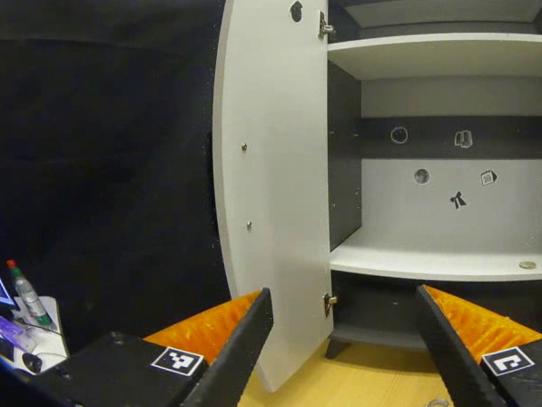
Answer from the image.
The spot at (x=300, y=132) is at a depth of 407 mm.
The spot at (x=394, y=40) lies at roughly 372 mm from the camera.
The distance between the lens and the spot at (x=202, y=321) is 126 mm.
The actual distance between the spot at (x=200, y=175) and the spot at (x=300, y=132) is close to 710 mm.
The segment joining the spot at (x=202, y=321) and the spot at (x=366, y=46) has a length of 494 mm.
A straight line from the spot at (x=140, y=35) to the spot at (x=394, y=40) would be 820 mm long.
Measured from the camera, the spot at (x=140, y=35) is 748 mm away.
